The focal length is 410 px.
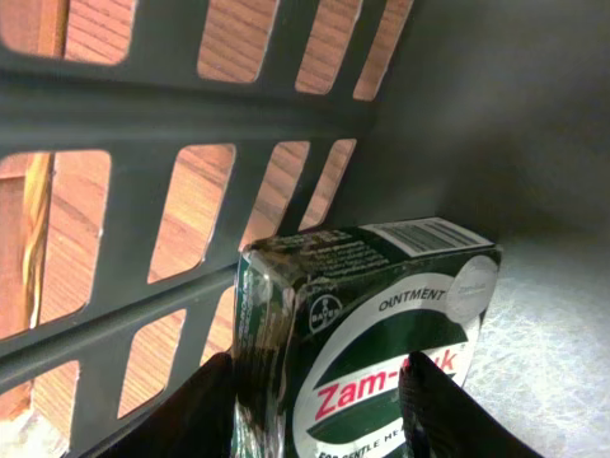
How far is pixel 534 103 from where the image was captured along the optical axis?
10.3cm

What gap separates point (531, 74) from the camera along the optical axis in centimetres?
10.1

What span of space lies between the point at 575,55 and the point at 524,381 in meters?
0.090

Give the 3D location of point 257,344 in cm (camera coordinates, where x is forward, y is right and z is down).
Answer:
(8.0, -0.9, 2.2)

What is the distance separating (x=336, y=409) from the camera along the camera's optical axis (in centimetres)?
8.4

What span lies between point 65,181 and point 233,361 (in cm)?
20.7

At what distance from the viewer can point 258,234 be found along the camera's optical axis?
9.1 centimetres

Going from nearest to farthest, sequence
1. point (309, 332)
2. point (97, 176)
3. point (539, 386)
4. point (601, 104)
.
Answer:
point (309, 332) < point (601, 104) < point (539, 386) < point (97, 176)

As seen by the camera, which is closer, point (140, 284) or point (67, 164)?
point (140, 284)

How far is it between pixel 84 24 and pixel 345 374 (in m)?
0.217

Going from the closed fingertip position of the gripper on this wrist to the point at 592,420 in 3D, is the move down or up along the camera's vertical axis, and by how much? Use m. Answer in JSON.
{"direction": "down", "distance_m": 0.021}

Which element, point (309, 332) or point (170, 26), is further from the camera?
point (309, 332)

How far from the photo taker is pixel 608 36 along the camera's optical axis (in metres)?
0.093

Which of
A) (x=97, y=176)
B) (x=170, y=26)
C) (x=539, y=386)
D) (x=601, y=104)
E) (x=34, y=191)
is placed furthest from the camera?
(x=34, y=191)

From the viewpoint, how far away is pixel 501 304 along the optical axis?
118mm

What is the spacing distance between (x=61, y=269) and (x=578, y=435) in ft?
0.925

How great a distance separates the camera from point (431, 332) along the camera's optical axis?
0.313 ft

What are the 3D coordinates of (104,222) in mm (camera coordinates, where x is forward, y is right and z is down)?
(56, -27, -1)

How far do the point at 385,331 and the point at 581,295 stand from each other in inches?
2.44

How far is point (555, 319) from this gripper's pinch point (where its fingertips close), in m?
0.071

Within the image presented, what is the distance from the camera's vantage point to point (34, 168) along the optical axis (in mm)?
249

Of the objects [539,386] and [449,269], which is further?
[539,386]

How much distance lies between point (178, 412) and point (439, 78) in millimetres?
102

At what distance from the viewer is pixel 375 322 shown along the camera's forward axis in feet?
0.272

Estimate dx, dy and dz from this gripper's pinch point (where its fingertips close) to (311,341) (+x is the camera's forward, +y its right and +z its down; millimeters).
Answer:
(-21, 0, -14)

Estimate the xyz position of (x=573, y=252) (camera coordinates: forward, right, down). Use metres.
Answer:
(0.106, 0.071, 0.006)

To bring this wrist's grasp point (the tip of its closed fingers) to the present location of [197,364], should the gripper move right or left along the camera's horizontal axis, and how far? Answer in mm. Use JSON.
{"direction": "left", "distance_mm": 27}
